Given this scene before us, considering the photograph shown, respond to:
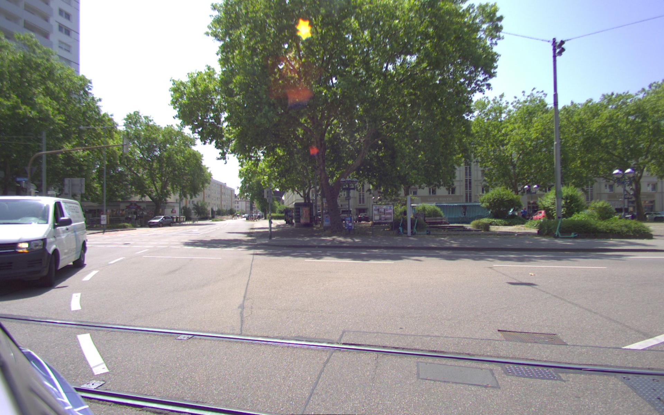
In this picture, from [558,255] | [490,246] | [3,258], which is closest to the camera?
[3,258]

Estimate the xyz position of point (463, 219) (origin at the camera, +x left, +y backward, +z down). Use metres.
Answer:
(-15.85, -40.08, 1.44)

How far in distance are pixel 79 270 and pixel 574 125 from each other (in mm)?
60408

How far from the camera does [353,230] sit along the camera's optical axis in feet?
86.9

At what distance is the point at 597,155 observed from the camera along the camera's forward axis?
49342 mm

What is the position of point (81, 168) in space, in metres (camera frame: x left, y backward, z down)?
(25.41, -35.75, -3.82)

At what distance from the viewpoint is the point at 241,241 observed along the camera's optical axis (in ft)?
69.5

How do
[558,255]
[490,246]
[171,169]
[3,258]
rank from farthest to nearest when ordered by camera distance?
[171,169], [490,246], [558,255], [3,258]

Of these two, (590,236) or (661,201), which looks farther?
(661,201)

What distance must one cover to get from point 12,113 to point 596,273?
43.3m

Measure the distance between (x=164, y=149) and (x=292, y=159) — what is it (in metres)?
29.3

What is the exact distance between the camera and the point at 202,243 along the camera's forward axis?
1819 centimetres

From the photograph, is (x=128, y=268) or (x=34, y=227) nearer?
(x=34, y=227)

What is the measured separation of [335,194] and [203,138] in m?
10.1

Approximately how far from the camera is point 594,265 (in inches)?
389

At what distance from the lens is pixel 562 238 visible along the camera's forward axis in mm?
17721

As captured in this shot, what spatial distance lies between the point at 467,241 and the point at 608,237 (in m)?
8.17

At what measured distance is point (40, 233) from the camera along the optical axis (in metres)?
7.11

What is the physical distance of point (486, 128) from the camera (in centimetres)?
4653

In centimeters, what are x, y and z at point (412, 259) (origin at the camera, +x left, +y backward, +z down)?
(-286, -1160, 174)

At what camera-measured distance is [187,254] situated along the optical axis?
12.9m

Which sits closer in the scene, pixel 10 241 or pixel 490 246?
pixel 10 241

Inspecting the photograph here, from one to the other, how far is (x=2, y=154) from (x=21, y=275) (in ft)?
121
